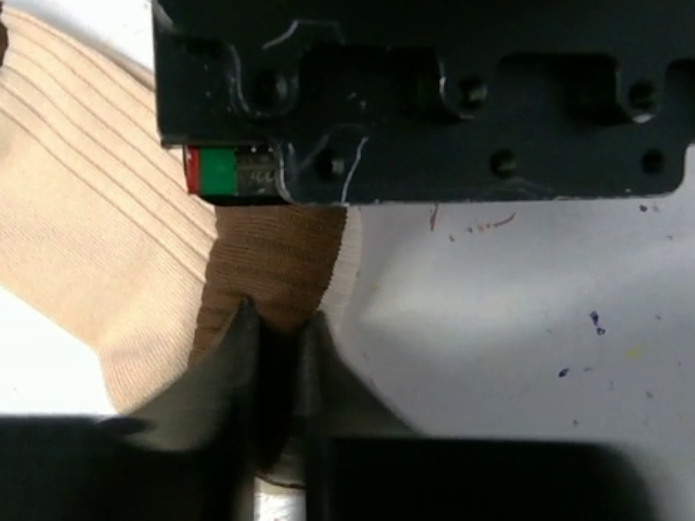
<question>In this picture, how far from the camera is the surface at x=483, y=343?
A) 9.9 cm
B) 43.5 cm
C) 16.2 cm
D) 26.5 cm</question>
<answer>C) 16.2 cm</answer>
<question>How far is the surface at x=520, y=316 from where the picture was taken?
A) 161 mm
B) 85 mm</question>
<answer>A) 161 mm</answer>
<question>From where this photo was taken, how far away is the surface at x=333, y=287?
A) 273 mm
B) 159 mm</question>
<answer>B) 159 mm</answer>
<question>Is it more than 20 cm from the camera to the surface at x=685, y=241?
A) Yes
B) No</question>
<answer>B) No</answer>
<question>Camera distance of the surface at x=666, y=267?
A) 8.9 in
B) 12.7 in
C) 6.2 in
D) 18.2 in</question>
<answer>C) 6.2 in</answer>
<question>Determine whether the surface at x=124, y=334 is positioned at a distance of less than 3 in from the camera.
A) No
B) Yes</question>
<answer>A) No</answer>
